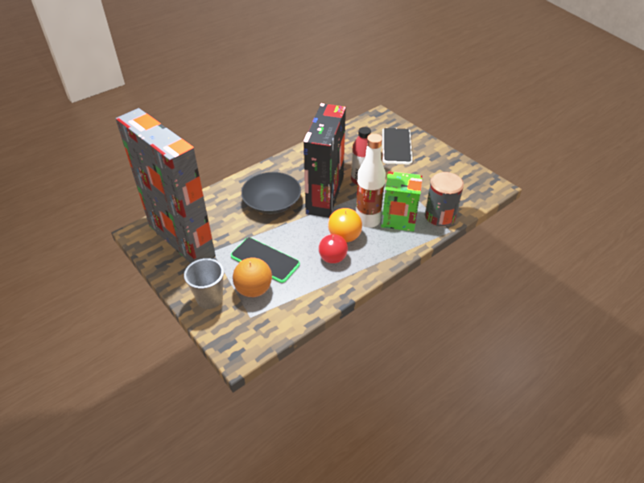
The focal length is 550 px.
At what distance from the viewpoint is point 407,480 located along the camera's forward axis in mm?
1707

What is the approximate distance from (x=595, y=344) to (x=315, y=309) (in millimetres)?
1431

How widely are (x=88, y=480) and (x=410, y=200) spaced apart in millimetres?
1345

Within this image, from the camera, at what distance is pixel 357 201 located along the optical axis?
1.251m

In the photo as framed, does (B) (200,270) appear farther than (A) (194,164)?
Yes

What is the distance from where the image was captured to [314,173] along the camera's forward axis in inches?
47.94

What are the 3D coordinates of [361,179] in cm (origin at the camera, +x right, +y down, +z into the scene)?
(8.7, -13.5, 119.4)

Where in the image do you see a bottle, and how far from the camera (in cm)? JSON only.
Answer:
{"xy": [371, 184], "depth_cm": 118.9}

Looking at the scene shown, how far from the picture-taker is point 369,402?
1892 millimetres

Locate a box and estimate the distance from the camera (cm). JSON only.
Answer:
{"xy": [324, 159], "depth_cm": 118.3}

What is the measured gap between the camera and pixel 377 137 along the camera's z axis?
3.739ft

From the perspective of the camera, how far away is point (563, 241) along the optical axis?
243.9 cm

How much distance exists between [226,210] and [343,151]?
12.53 inches

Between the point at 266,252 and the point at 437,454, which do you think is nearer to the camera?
the point at 266,252

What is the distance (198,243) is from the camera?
115.3cm

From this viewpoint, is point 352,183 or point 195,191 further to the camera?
point 352,183

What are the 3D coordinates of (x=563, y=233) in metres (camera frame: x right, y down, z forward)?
(1.094, -0.035, 2.475)

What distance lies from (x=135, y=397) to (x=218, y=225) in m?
0.944

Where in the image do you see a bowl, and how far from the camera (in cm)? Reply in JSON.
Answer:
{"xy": [270, 192], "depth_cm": 136.4}

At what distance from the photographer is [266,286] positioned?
110.3 centimetres
